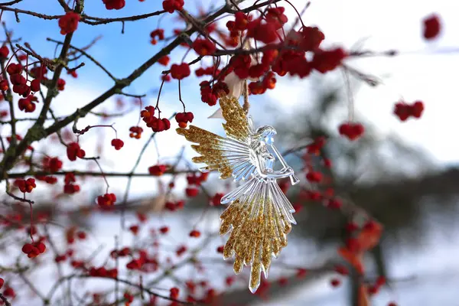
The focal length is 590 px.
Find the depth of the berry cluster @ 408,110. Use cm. 31.2 cm
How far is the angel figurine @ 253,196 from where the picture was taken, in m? 0.378 m
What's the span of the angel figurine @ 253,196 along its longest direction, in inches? 4.6 in
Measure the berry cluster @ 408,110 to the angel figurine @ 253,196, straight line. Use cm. 11.6 cm
